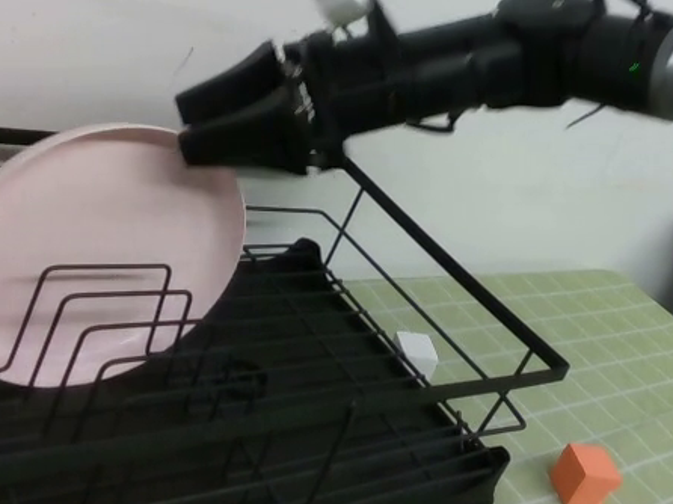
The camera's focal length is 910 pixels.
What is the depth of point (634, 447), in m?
0.837
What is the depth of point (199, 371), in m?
0.663
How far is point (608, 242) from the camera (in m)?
1.240
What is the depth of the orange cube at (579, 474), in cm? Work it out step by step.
Real span: about 4.6 cm
Opposite edges: (558, 461), (609, 493)
Apparent span = sqrt((609 - 558)^2 + (493 - 461)^2) = 60 px
Depth = focal length * real span / apparent span = 910 * 4.6 / 60 = 69.8 cm
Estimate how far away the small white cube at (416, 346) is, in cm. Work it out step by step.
Real span: about 4.2 cm
Opposite edges: (402, 332), (435, 365)
Apparent span = sqrt((435 - 402)^2 + (365 - 332)^2) = 47 px
Depth = focal length * real span / apparent span = 910 * 4.2 / 47 = 81.3 cm
